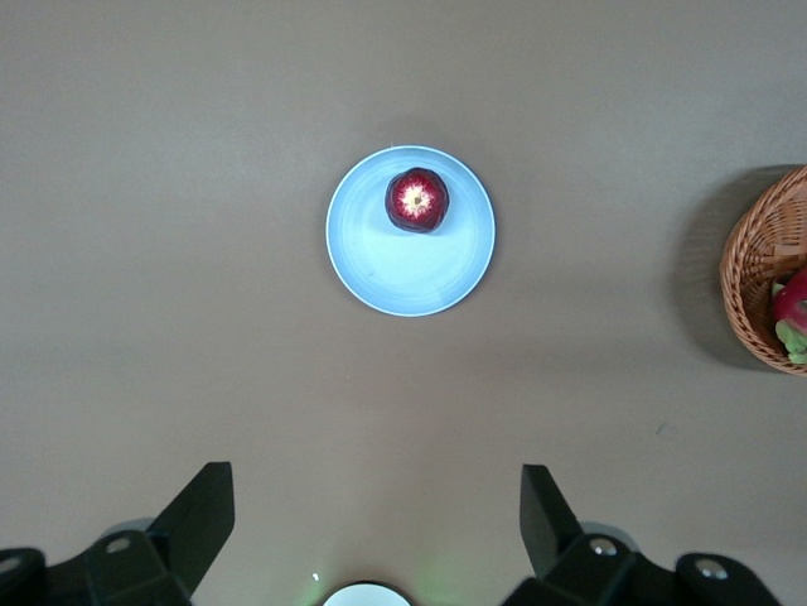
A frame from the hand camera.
check: width of the blue plate at (404, 272) < 9.5 cm? Write 1 for yes and 0 for no. 0
In terms of depth, which comes first from the camera: the blue plate at (404, 272) or the apple at (416, 200)? the apple
what is distance between the apple at (416, 200) and the blue plate at (404, 272) 11.8 cm
